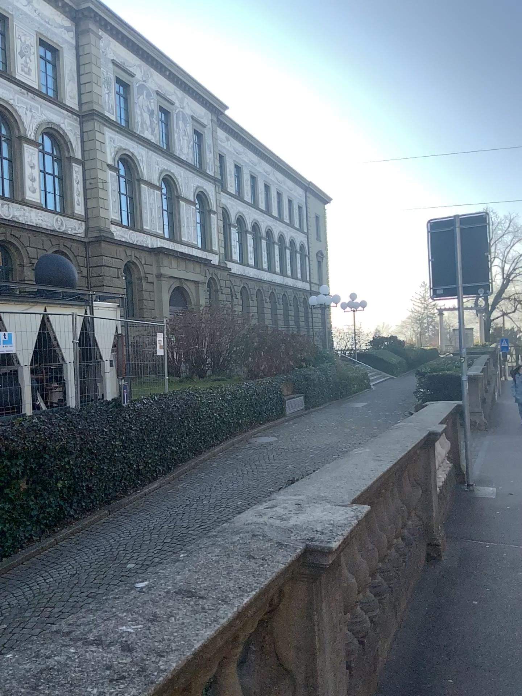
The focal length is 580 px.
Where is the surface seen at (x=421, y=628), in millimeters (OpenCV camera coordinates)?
(965, 1719, 3445)

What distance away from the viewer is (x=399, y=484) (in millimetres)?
4047

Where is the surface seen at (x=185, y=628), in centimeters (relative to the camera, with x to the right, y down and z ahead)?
(-15, 59, 119)

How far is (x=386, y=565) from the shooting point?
3543mm

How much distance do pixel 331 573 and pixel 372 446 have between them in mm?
1716

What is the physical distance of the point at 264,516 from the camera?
200 cm

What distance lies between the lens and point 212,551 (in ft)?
5.38

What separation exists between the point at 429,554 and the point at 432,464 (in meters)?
0.71

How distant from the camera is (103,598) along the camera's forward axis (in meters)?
1.32

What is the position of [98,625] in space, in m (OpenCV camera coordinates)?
(-0.33, 0.58, 1.17)

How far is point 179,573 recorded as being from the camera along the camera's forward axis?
147 centimetres

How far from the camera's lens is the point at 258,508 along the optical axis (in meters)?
2.10

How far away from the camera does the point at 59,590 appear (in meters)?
1.43

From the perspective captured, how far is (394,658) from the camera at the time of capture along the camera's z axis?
311 cm
